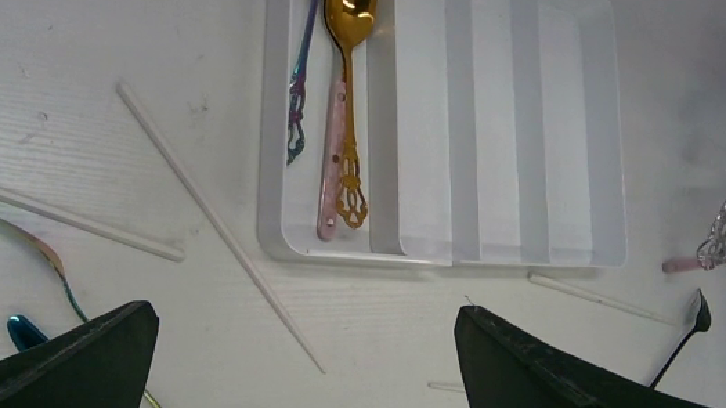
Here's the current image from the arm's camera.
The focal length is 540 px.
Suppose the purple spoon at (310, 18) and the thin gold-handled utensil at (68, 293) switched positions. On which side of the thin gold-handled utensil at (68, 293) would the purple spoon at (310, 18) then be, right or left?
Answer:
left
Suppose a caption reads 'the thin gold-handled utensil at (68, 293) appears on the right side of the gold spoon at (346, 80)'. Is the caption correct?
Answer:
no
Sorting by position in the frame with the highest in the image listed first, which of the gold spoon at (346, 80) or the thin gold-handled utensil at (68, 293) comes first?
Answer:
the gold spoon
